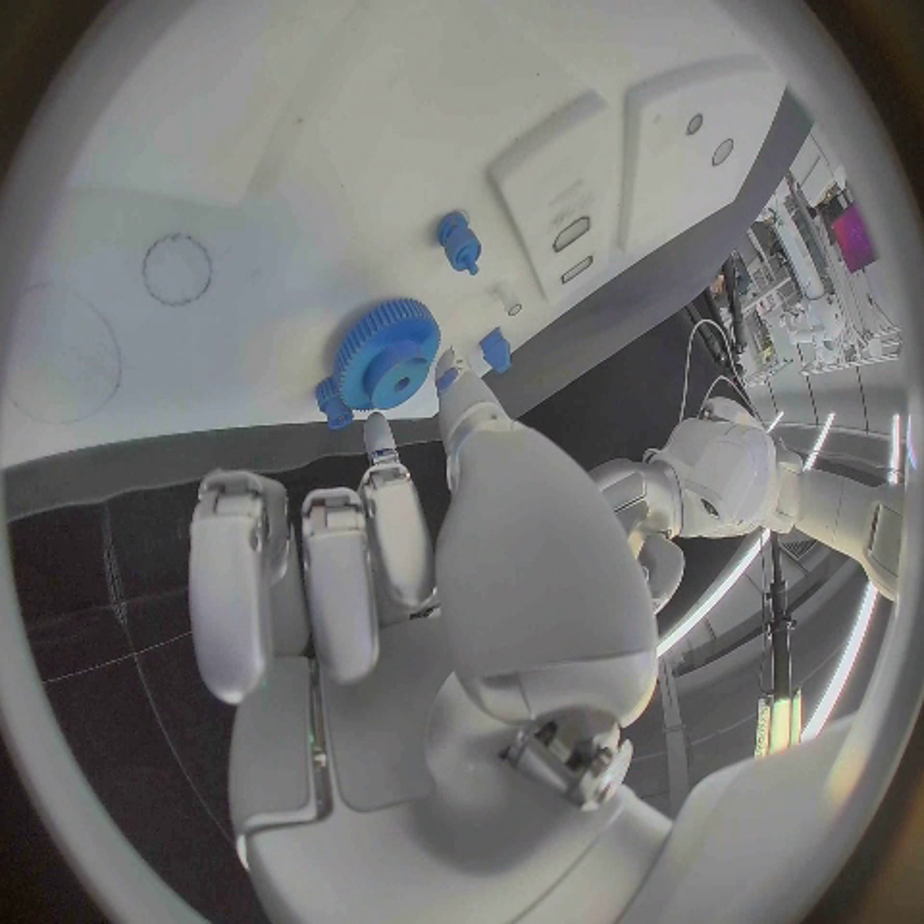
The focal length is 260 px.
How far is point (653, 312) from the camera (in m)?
0.367
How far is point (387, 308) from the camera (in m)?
0.112
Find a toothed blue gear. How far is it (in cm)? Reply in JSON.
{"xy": [384, 360], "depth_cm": 12.0}
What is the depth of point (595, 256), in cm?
13.9
